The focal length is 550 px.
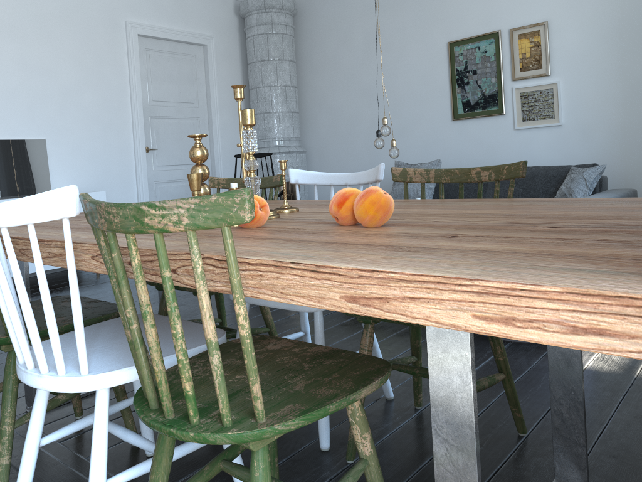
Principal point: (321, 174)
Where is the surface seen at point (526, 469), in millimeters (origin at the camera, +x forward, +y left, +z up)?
(1484, -553, -791)

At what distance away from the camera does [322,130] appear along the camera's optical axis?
22.6ft

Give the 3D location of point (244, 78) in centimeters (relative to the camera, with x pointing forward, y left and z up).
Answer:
(704, 98, 123)

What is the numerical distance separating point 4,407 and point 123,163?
446cm

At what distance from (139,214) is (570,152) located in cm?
490

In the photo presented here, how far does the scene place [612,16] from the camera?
15.6ft

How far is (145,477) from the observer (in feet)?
5.12

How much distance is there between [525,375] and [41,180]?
177 inches

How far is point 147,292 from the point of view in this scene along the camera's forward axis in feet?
2.95

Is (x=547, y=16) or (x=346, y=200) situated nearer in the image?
(x=346, y=200)

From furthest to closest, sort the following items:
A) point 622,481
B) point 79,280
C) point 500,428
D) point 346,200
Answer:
point 79,280
point 500,428
point 622,481
point 346,200

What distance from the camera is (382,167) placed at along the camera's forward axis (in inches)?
75.9

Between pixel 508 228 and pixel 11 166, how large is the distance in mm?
4921

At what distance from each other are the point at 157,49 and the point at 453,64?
323 centimetres

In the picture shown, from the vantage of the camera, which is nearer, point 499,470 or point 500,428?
point 499,470

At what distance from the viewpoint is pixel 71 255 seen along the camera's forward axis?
1.11m

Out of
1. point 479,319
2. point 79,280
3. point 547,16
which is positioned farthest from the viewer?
point 547,16

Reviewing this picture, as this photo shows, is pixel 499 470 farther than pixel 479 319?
Yes

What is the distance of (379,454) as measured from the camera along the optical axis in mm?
1608

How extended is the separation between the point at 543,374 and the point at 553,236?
145cm

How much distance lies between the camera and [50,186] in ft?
16.7

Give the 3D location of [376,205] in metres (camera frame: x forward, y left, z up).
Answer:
(1.14, -0.11, -0.06)

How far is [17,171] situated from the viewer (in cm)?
490
